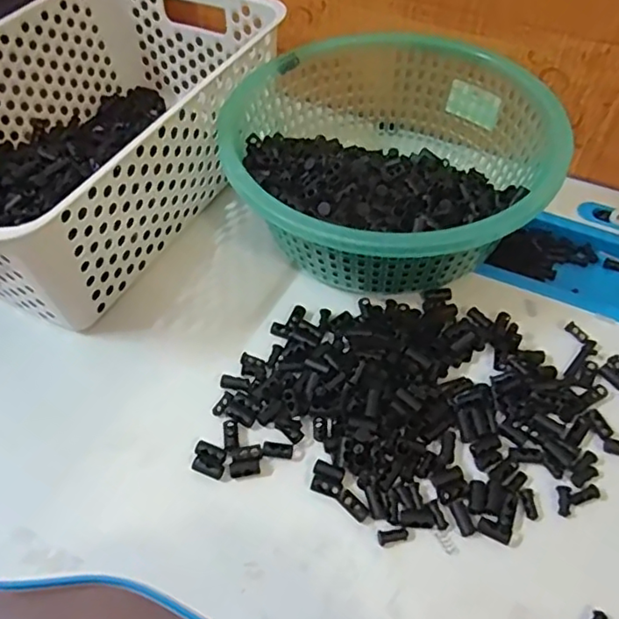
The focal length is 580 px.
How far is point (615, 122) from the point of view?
1.532ft

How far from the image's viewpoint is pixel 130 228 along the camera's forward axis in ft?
1.293

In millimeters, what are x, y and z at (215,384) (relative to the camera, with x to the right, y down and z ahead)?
(-61, 49, 377)

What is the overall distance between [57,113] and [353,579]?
463 mm

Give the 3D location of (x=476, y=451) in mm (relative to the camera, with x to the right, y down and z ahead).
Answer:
(99, 85, 346)

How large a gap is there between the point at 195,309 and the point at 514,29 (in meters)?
0.328

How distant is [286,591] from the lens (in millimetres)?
305

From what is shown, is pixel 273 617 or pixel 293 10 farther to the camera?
pixel 293 10

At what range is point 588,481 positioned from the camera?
33.5 centimetres

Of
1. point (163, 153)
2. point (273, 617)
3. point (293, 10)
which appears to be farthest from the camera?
point (293, 10)

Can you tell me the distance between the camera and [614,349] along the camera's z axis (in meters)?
0.390

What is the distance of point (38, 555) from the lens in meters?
0.318

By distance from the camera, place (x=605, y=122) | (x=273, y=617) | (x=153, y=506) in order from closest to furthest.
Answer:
(x=273, y=617) → (x=153, y=506) → (x=605, y=122)

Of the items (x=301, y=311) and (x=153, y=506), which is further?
(x=301, y=311)

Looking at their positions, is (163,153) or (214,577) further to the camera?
(163,153)

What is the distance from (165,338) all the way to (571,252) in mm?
324

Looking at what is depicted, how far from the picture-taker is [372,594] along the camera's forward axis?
304 mm

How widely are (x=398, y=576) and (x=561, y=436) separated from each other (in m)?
0.131

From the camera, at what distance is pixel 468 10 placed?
462mm

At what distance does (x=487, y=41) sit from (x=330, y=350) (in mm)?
287

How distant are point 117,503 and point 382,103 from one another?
39.3 centimetres

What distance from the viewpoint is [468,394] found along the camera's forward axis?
0.367 metres

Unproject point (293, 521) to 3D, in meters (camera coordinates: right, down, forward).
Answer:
(-0.009, 0.119, 0.326)
